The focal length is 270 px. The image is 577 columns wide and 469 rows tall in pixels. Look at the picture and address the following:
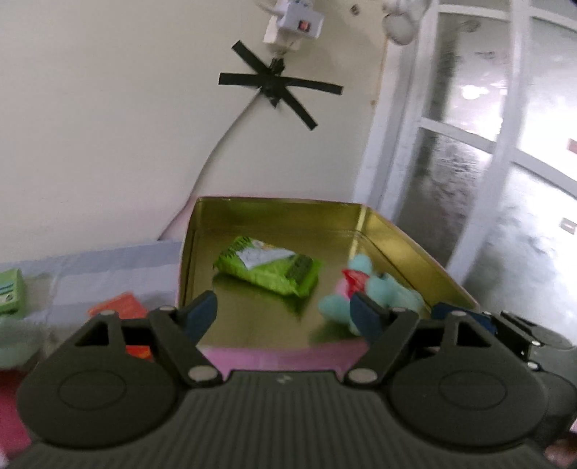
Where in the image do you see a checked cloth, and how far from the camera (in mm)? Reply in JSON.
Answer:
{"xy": [108, 264], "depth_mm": 315}

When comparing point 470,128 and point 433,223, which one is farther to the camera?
point 433,223

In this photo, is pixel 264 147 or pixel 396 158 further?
pixel 396 158

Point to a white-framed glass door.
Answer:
(471, 144)

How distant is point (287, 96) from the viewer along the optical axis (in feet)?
1.360

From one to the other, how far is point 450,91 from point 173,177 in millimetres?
551

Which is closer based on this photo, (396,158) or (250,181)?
(250,181)

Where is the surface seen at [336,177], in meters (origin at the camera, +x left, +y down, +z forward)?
(-0.104, -0.125, 0.575)

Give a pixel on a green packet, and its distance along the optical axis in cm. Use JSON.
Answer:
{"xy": [269, 271], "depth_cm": 32.6}

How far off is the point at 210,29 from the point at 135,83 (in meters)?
0.133

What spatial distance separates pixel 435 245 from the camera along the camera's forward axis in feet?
1.703

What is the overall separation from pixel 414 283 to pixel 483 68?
1.432 ft

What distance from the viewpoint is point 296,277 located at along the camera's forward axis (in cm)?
32.8

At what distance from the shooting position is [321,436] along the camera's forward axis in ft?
0.138

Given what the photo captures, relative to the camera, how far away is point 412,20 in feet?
0.898

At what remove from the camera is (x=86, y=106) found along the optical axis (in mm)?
256

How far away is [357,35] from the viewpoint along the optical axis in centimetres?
42.4

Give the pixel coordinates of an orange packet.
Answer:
[118, 308]

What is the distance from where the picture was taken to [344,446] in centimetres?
3.9

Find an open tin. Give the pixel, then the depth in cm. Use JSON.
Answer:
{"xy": [416, 250], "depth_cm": 35.8}

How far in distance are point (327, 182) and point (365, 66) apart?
27.3 centimetres

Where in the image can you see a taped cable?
[278,83]

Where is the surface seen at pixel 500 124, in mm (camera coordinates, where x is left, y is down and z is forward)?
(-349, -177, 310)
